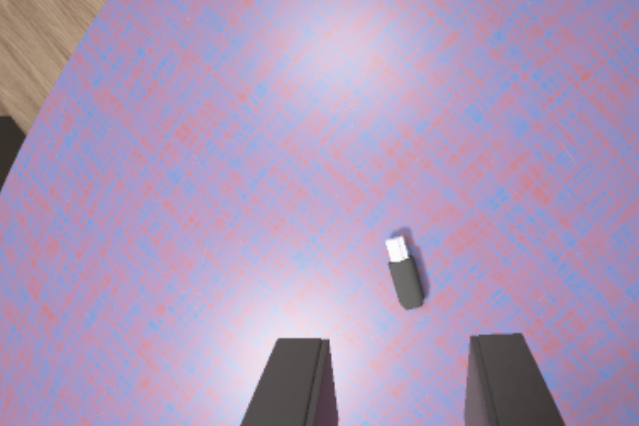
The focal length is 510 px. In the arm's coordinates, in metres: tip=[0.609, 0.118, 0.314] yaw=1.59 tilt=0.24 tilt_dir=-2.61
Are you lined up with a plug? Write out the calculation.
Plug: at (404, 274)
Spot straight below the gripper: (442, 201)
Offset right in the image ≈ -0.025 m
Offset up in the image ≈ -0.048 m
Image right, in the arm's axes = (cos(yaw), sin(yaw)) = (cos(1.59), sin(1.59)) = (-0.019, 1.000)
Image up, in the arm's axes = (-sin(yaw), cos(yaw)) = (-1.000, -0.019)
Move = offset right × image right + offset up × image up = -0.025 × (-0.019, 1.000) + (-0.048) × (-1.000, -0.019) = (0.048, -0.024) m
Target = tip + move = (0.609, 0.118) + (0.048, -0.024) = (0.657, 0.094) m
Length of the move = √(0.048² + (-0.024)²) = 0.054 m
Lined up (within 0.02 m)? 0.054 ≥ 0.02, so no
